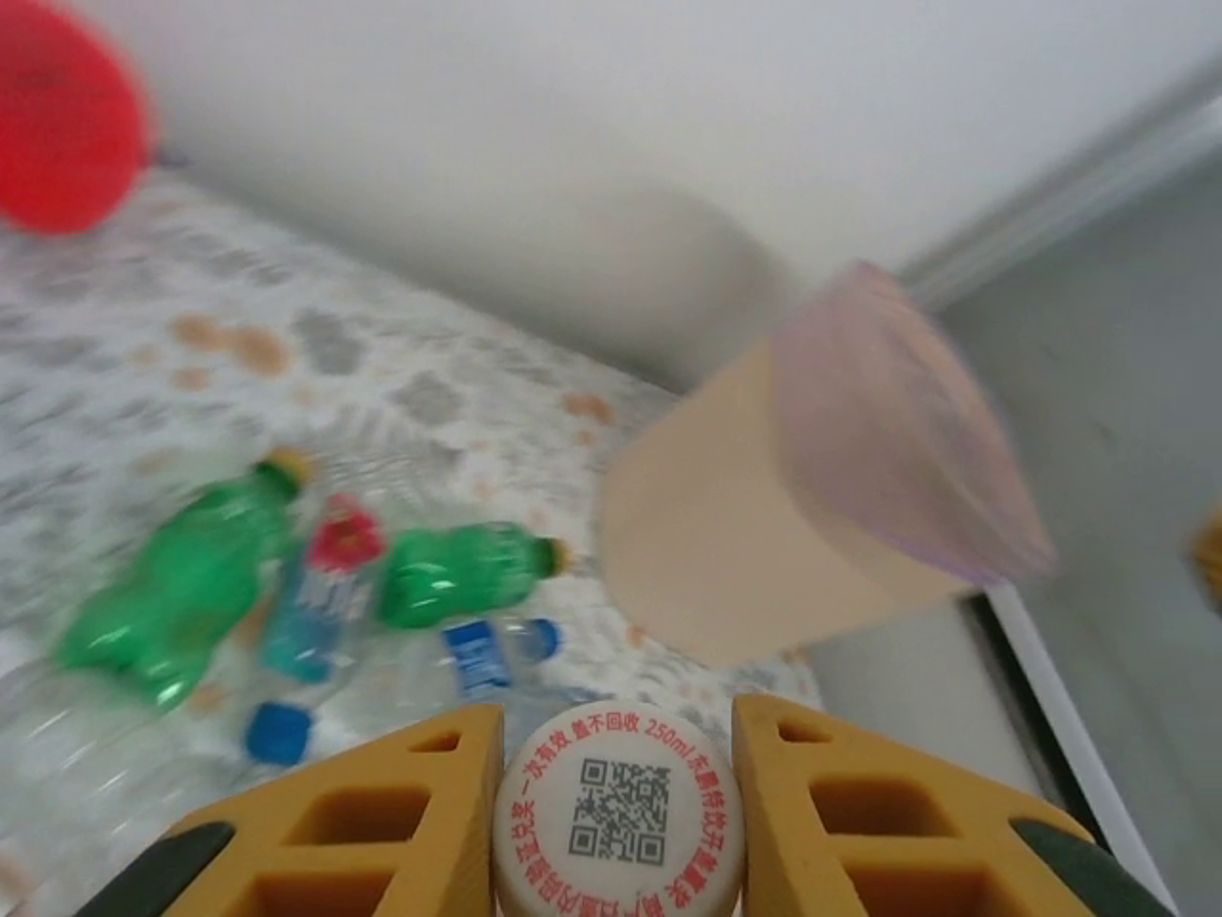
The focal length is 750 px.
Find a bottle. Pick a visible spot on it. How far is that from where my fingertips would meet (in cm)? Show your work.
Where the fingertips would meet: pixel (618, 738), depth ≈ 9.3 cm
Bottle: pixel (155, 625), depth ≈ 33.5 cm
Forward = object depth - fingertip depth = 33.5 - 9.3 = 24.2 cm
Right of the fingertips ≈ -20.3 cm
Down from the fingertips ≈ 4.0 cm
Total distance = √(forward² + right² + down²) = √(24.2² + (-20.3)² + 4.0²) = 31.8 cm
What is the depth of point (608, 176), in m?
0.684
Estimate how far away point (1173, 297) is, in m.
0.769
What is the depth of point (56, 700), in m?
0.328
